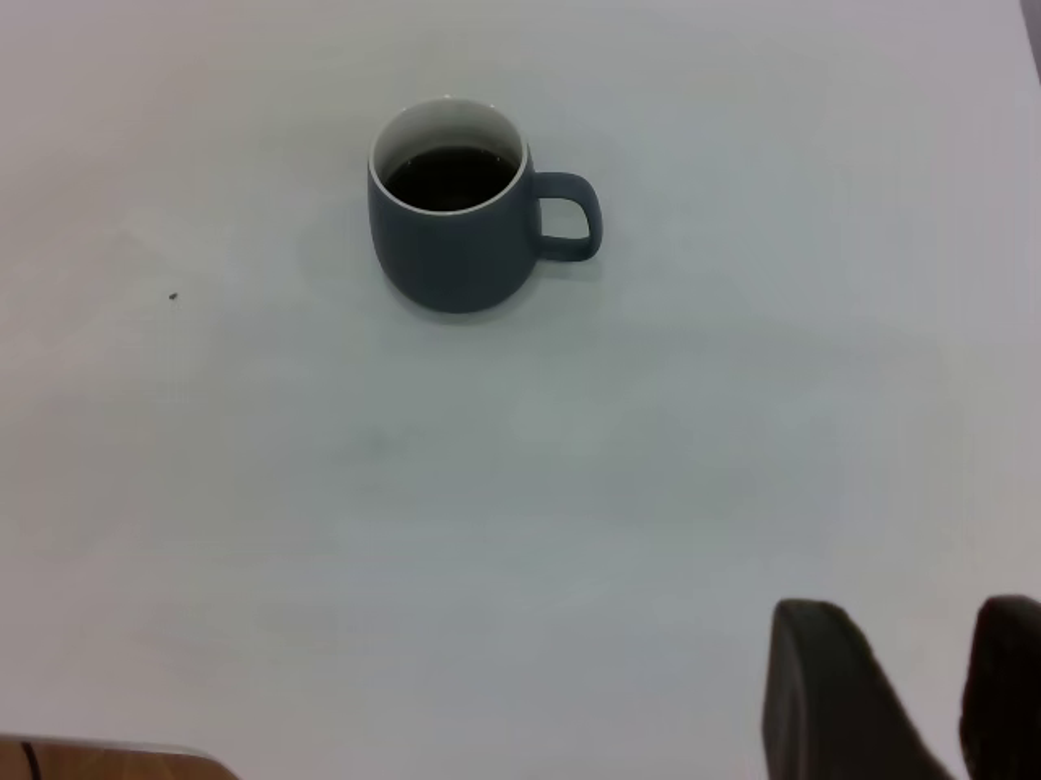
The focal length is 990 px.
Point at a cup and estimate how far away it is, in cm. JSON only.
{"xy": [457, 187], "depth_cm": 55.5}
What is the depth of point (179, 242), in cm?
59.9
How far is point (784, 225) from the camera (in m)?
0.619
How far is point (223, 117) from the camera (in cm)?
65.0
